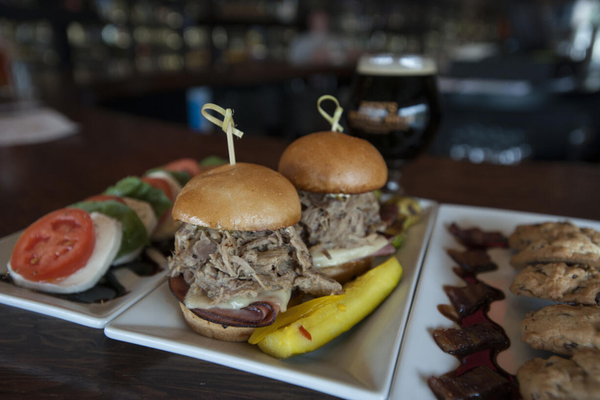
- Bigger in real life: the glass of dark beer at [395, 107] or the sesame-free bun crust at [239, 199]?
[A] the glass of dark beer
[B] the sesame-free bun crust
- [A]
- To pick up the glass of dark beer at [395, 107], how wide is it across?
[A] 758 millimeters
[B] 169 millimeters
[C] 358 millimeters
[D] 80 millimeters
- [D]
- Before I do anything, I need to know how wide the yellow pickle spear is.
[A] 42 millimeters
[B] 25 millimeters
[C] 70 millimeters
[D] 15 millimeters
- [B]
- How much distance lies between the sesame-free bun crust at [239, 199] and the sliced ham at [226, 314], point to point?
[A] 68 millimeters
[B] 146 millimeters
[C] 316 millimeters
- [A]
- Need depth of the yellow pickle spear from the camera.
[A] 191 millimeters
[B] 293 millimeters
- [B]
